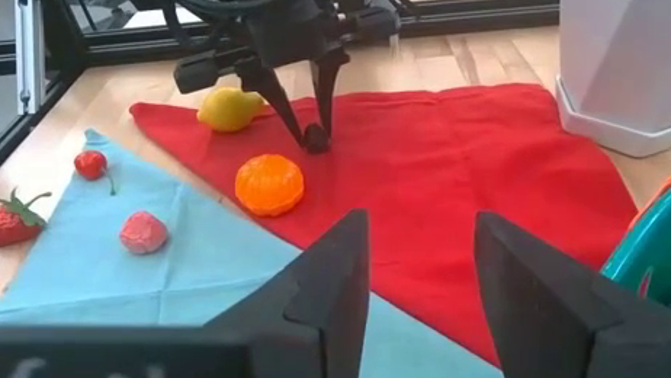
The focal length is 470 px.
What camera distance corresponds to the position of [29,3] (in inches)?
22.09

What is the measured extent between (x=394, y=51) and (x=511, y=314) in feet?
1.718

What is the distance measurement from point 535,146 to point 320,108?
189mm

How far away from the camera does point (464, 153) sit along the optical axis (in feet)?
1.310

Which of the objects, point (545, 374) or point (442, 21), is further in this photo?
point (442, 21)

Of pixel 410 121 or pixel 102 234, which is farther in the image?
pixel 410 121

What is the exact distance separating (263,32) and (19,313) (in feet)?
0.814

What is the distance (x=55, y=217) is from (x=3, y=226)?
36mm

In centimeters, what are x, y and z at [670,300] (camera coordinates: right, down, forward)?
(18.8, 6.2, 25.0)

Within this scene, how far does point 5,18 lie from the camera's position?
124.93 inches

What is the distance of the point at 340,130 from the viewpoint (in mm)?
446

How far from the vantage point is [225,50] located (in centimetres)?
37.3

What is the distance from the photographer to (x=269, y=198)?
14.46 inches

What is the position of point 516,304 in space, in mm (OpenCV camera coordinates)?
(31, 20, 80)

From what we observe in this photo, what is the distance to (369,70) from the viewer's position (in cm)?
53.9

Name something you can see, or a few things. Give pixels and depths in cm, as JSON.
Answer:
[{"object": "lemon", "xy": [230, 111], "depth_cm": 45.4}]

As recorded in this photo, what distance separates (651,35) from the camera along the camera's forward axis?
0.309m
